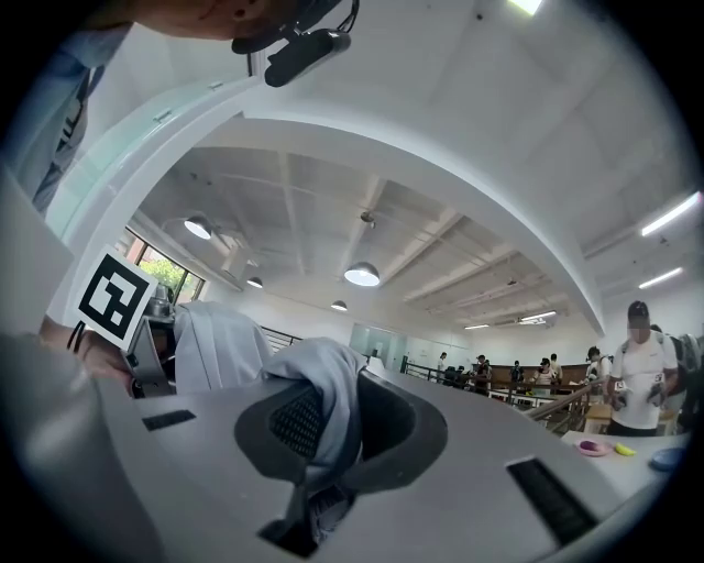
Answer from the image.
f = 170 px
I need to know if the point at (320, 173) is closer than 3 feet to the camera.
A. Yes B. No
B.

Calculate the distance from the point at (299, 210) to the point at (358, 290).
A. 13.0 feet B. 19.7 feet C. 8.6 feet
A.

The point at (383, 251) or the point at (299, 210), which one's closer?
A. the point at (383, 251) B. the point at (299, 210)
B.

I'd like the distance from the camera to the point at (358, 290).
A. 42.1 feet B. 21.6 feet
B.

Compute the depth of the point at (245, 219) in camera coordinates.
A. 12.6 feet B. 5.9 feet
A.

